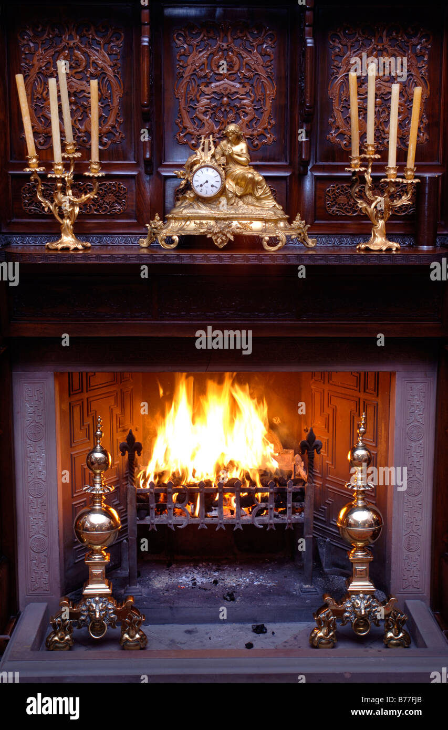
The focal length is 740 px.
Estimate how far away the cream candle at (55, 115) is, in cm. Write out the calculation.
Endpoints: (52, 78), (57, 163)
Physical size ≈ 31.3 cm
Apparent size = √((57 - 52)² + (163 - 78)²) = 85 px
Distance = focal length · physical size / apparent size = 740 · 31.3 / 85 = 272.5 cm
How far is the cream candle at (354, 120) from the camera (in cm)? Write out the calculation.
Endpoints: (352, 71), (355, 156)
Physical size ≈ 32.0 cm
Apparent size = √((355 - 352)² + (156 - 71)²) = 85 px
Distance = focal length · physical size / apparent size = 740 · 32.0 / 85 = 278.6 cm
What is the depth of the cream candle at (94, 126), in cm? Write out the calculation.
Endpoints: (94, 79), (95, 162)
Physical size ≈ 31.3 cm
Apparent size = √((95 - 94)² + (162 - 79)²) = 83 px
Distance = focal length · physical size / apparent size = 740 · 31.3 / 83 = 279.1 cm
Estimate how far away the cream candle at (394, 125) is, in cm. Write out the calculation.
Endpoints: (395, 83), (391, 167)
Physical size ≈ 31.6 cm
Apparent size = √((395 - 391)² + (167 - 83)²) = 84 px
Distance = focal length · physical size / apparent size = 740 · 31.6 / 84 = 278.4 cm
